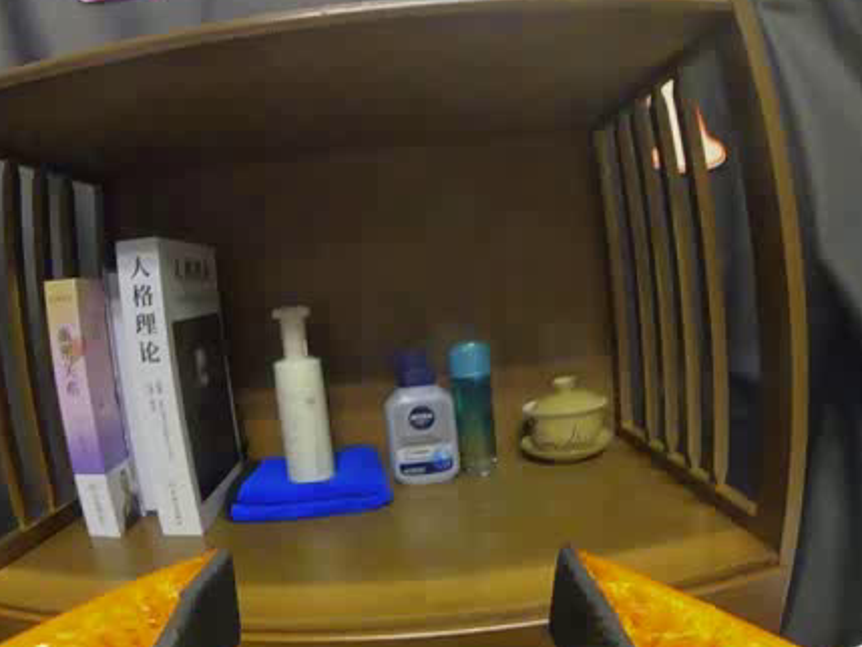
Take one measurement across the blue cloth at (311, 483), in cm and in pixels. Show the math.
Real size ≈ 12.7 cm
Endpoints: (235, 493), (385, 475)
Size in the image = √((385 - 235)² + (493 - 475)²) = 151 px
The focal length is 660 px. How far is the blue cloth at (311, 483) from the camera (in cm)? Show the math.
Distance = focal length × real size / size in the image = 660 × 12.7 / 151 = 55.5 cm
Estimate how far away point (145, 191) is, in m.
0.67
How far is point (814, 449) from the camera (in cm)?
100.5
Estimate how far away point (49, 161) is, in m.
0.53
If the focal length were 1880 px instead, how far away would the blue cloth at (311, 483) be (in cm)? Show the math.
Distance = focal length × real size / size in the image = 1880 × 12.7 / 151 = 158.1 cm
